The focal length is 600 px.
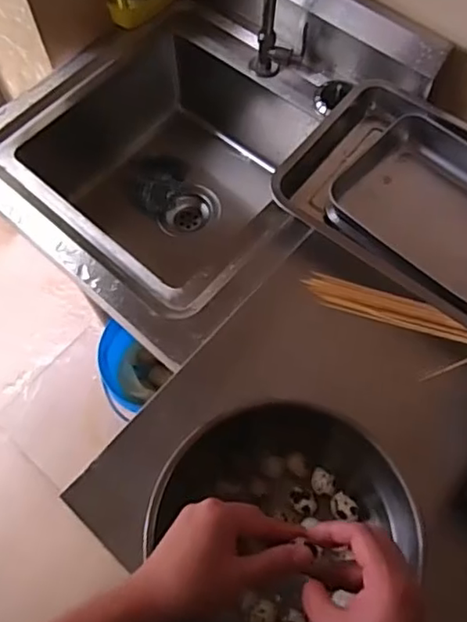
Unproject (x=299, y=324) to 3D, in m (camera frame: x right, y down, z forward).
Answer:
(0.085, 0.016, 0.764)

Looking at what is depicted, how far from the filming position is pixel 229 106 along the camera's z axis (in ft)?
3.571

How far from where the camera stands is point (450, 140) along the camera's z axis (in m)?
0.808

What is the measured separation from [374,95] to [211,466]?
0.559m

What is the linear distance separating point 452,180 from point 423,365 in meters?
0.260

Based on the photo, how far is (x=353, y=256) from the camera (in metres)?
0.757

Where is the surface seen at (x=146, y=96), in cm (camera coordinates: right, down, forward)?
(-15.6, -38.6, 104.6)

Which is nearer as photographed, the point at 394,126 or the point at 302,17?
the point at 394,126

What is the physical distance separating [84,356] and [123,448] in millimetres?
964

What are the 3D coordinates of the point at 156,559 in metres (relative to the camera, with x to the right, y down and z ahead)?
(-0.057, 0.181, 0.454)

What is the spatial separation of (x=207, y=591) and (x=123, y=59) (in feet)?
2.693

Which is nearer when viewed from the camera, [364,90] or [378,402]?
[378,402]

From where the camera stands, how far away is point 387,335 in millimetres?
752

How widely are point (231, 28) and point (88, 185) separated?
36.8cm

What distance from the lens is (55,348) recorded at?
1657 mm

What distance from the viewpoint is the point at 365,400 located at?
0.758m

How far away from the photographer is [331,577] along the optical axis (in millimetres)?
483

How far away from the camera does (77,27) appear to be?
3.057 feet

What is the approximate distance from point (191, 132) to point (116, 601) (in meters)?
0.863

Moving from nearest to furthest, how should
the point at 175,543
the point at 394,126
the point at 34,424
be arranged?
1. the point at 175,543
2. the point at 394,126
3. the point at 34,424

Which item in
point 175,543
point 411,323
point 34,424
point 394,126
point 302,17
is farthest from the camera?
point 34,424

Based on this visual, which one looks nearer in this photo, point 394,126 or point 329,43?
point 394,126

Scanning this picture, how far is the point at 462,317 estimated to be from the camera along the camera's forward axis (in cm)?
71.4
